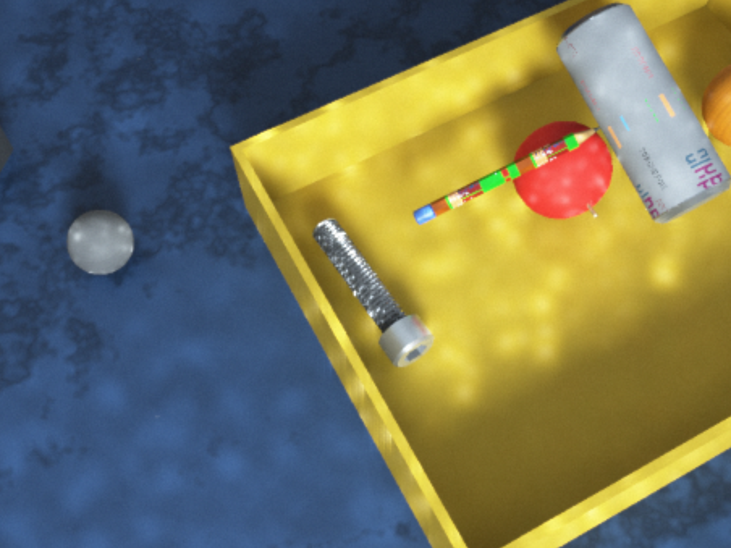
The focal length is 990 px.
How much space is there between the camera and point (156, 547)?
0.59 m

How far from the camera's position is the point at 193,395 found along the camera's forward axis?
63.1 cm

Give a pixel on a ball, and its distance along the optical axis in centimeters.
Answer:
(99, 241), 63.8 centimeters

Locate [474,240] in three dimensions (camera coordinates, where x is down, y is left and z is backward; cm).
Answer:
(-2.3, -7.5, -67.3)

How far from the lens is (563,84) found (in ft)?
2.40

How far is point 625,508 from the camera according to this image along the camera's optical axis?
58.9cm

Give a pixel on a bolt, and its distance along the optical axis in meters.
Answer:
(374, 296), 0.629 meters

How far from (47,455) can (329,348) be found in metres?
0.18

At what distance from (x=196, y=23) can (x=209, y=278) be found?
22.6cm

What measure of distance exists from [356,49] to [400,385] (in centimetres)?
27.7

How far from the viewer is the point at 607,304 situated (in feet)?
2.13

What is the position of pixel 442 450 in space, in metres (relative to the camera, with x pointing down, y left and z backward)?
(0.108, -0.047, -0.607)

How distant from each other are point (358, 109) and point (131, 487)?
10.95 inches

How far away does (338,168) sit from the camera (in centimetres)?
69.9

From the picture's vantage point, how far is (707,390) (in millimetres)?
619

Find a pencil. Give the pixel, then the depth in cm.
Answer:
(502, 175), 62.6 cm

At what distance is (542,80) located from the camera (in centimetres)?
73.4
